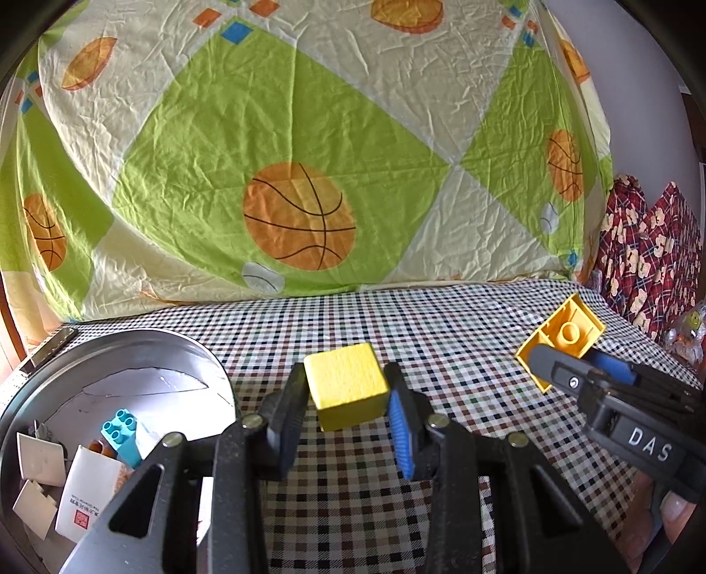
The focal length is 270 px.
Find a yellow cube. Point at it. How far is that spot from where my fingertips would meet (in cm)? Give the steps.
Where the fingertips would meet: at (344, 372), depth: about 13.1 cm
Yellow cube: at (349, 389), depth: about 9.7 cm
Ahead = object depth - fingertip depth = 9.7 - 13.1 = -3.4 cm
Right of the fingertips: about 0.2 cm
Down from the fingertips: about -0.2 cm
Straight-line distance = sqrt(ahead^2 + right^2 + down^2) = sqrt((-3.4)^2 + 0.2^2 + (-0.2)^2) = 3.4 cm
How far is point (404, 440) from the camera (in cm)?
7.4
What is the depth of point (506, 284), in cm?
44.2
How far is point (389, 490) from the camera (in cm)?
14.5
